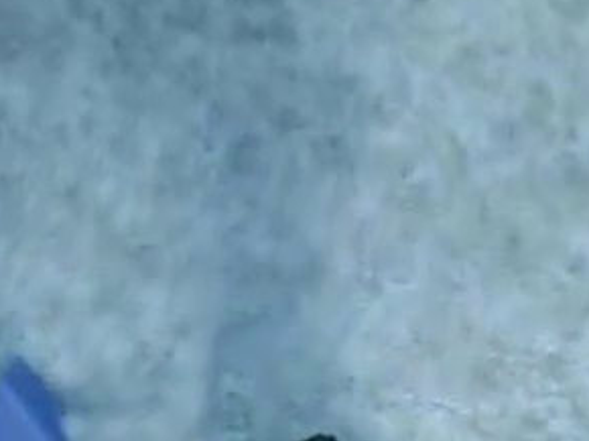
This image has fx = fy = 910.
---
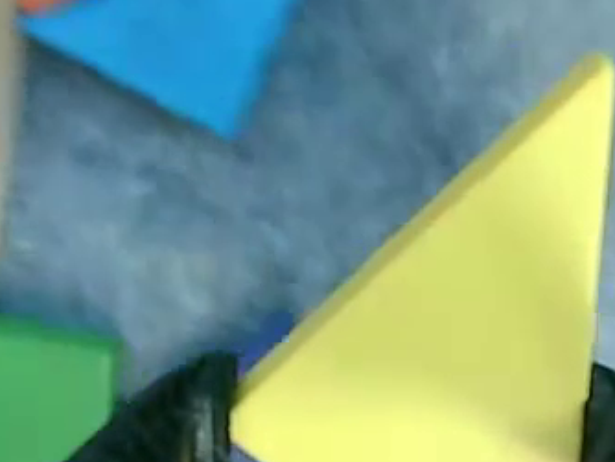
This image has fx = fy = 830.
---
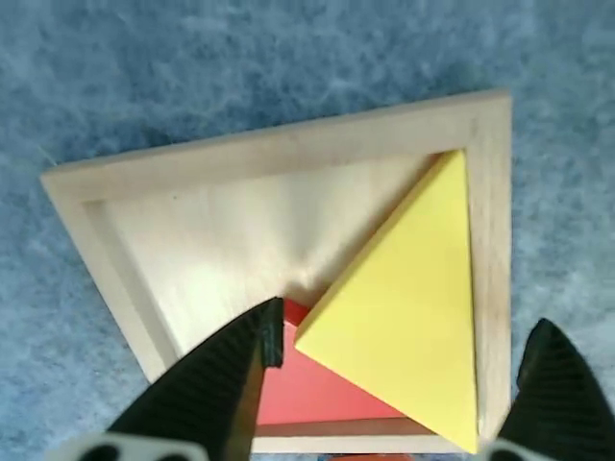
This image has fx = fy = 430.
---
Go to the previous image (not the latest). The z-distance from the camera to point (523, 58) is 0.13 m.
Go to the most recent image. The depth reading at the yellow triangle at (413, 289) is 0.12 m.
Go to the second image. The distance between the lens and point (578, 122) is 0.10 m.
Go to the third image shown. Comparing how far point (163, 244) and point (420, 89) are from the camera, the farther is point (163, 244).
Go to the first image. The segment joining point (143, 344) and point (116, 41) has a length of 0.05 m.
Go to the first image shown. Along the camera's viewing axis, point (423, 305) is 0.16 m out.
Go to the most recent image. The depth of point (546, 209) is 0.11 m.
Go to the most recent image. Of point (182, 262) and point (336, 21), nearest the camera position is point (336, 21).
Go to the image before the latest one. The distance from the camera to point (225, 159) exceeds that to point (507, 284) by 0.04 m.
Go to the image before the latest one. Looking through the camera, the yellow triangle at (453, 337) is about 0.11 m away.
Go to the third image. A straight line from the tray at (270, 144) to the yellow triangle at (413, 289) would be 0.05 m long.
